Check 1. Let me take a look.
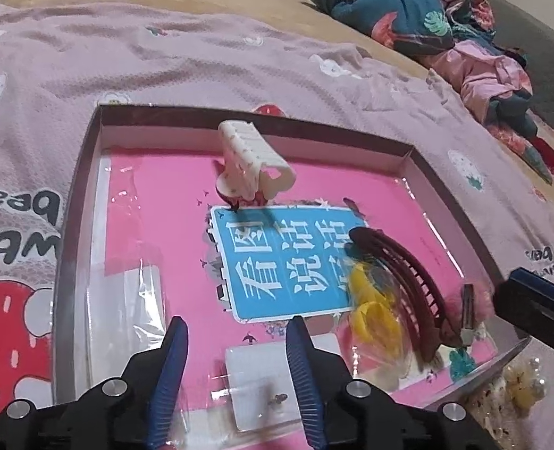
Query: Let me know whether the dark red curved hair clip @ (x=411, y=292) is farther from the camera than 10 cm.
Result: Yep.
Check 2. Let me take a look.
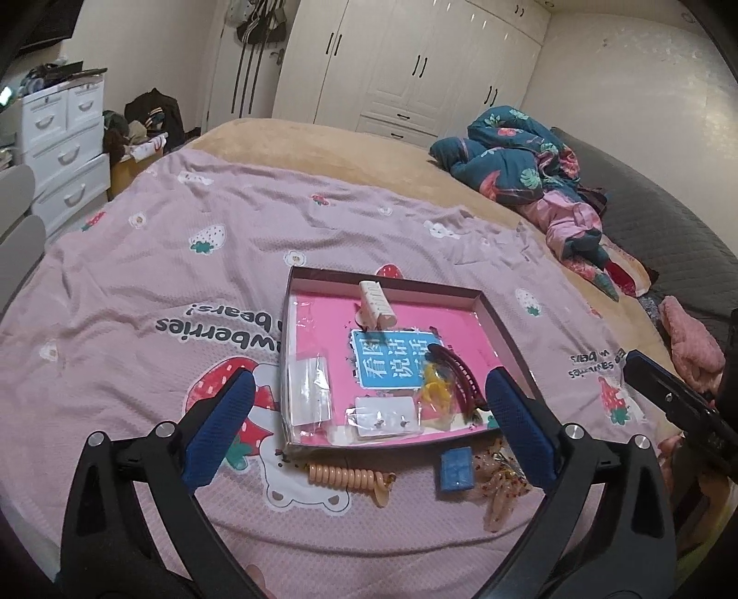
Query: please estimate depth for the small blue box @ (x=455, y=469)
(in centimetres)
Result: 21.6 cm.
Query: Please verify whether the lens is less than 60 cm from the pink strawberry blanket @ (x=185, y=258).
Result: Yep.
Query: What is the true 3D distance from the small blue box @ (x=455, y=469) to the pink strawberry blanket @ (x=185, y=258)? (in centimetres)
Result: 41.4 cm.
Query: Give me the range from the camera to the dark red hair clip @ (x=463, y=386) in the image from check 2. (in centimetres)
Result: 29.9 cm.
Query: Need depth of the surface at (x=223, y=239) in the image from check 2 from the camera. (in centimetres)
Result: 38.6 cm.
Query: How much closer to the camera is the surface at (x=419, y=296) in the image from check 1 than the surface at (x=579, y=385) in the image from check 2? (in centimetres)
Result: 17.3 cm.
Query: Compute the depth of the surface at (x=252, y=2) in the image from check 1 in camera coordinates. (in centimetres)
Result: 83.0 cm.
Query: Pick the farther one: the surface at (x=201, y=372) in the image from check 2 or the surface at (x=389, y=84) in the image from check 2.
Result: The surface at (x=389, y=84) in the image from check 2.
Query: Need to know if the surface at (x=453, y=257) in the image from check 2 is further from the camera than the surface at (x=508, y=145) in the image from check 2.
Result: Nope.
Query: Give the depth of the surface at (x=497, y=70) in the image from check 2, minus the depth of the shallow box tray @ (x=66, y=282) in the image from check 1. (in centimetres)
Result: 183.4 cm.
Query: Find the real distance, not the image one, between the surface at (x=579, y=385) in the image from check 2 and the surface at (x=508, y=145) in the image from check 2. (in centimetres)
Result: 120.4 cm.
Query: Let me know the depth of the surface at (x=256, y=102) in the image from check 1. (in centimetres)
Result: 32.5 cm.
